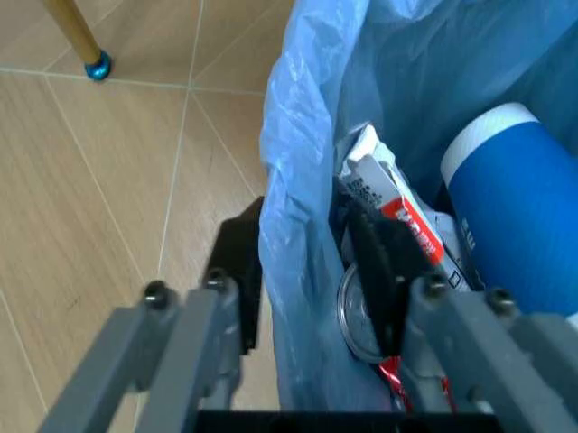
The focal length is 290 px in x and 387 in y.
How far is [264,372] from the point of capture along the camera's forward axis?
0.32 meters

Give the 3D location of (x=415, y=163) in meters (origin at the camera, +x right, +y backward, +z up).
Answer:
(0.099, -0.228, 0.032)

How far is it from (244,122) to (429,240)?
0.27 meters

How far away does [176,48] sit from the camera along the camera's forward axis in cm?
38.5

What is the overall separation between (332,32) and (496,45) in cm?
11.0

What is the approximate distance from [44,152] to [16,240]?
86 millimetres

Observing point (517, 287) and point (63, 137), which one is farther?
point (63, 137)

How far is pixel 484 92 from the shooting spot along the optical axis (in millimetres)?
177

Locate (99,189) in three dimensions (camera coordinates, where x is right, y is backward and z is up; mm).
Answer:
(-232, -356, 26)

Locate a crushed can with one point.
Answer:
(357, 311)

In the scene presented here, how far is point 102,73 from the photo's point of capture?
0.38 meters

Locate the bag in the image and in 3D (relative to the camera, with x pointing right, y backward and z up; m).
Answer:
[298, 226], at (0.003, -0.108, -0.002)

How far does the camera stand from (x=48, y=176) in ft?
1.19

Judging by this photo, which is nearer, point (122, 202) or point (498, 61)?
point (498, 61)

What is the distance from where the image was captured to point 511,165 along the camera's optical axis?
16.6cm

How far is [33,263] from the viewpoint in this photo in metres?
0.34

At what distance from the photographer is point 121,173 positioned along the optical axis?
35.9cm

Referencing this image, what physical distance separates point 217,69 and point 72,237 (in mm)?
234

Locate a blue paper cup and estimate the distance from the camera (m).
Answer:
(516,207), 0.156 m

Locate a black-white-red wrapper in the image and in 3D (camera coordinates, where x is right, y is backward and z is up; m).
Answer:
(396, 204), at (0.051, -0.139, 0.005)

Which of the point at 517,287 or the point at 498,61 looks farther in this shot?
the point at 498,61
